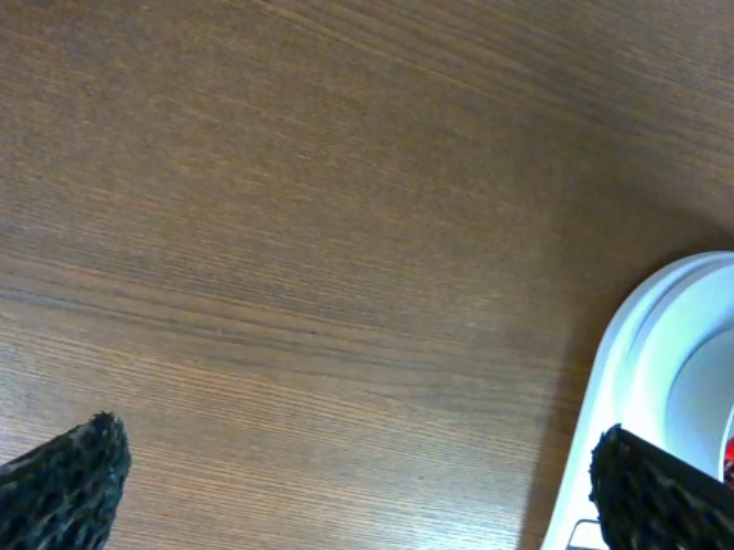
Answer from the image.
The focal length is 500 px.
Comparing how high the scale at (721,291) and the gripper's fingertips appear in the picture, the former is higher.
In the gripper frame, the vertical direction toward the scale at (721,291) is down.
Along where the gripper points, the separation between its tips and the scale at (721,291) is 15.4 cm.
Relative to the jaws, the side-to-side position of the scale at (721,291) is 18.1 cm to the right.
